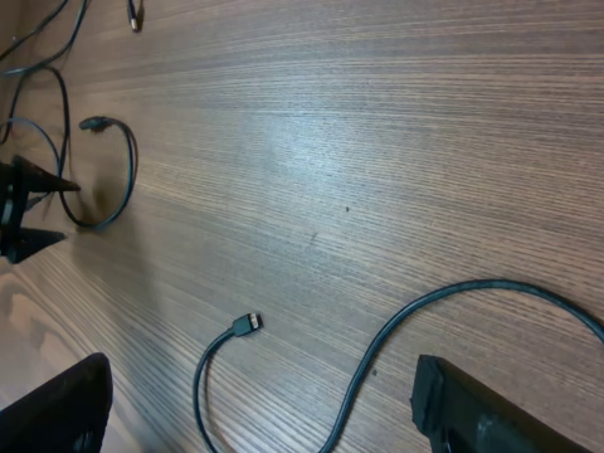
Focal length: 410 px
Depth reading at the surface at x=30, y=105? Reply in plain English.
Its depth is about 64.7 cm.
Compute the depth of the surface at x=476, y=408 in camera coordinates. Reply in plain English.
7.3 cm.
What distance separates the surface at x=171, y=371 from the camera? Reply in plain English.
That's 39.9 cm.
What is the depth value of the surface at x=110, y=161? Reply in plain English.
Estimated at 49.4 cm.
